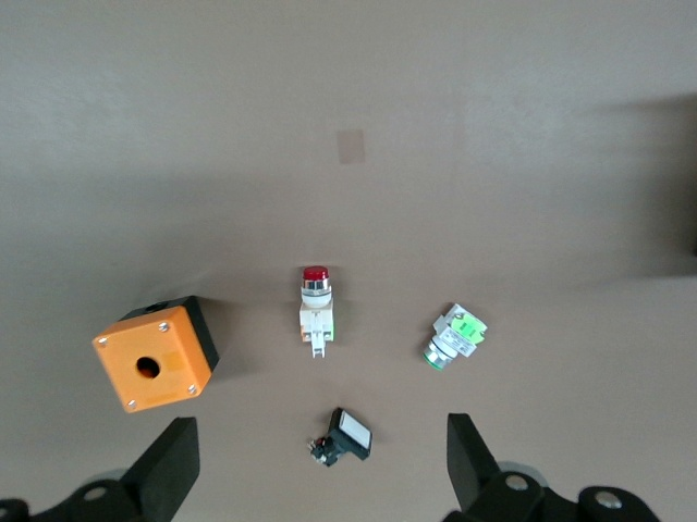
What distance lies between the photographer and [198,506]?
1.600 feet

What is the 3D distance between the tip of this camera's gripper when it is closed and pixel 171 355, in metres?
0.249

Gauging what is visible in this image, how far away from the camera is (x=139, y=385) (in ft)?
1.222

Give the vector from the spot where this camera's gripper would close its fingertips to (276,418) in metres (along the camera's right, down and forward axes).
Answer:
(-0.072, 0.103, 0.292)

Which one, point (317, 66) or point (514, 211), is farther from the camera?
point (514, 211)

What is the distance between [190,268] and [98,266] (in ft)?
0.291

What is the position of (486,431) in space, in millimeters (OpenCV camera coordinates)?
(149, 184, 466)

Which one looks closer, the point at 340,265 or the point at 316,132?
the point at 316,132

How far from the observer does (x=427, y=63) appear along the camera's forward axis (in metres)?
0.363

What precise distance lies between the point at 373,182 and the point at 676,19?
291 mm

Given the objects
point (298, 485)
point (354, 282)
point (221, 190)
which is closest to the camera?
point (221, 190)

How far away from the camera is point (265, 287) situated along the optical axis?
0.416 metres

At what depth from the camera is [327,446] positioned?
450 millimetres

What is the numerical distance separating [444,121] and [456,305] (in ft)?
0.566

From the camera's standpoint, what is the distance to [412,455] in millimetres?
473

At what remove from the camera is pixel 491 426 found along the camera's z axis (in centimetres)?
46.5

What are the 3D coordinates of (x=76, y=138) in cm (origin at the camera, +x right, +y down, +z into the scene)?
(-24.6, -11.4, 37.3)

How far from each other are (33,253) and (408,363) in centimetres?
38.5

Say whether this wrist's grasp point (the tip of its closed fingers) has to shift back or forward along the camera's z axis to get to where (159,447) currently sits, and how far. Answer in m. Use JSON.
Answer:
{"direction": "back", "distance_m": 0.038}

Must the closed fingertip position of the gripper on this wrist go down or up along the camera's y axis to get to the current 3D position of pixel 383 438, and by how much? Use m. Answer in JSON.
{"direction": "down", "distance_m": 0.130}

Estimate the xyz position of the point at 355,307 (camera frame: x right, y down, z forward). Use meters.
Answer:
(0.004, 0.042, 0.423)

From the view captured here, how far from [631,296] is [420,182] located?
0.248 metres

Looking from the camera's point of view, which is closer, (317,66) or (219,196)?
(317,66)

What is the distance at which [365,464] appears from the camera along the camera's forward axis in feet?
1.561

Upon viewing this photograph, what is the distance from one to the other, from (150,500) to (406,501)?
0.449 m

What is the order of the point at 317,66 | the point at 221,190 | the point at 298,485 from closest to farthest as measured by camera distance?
the point at 317,66, the point at 221,190, the point at 298,485

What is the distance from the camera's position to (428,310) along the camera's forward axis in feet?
1.395
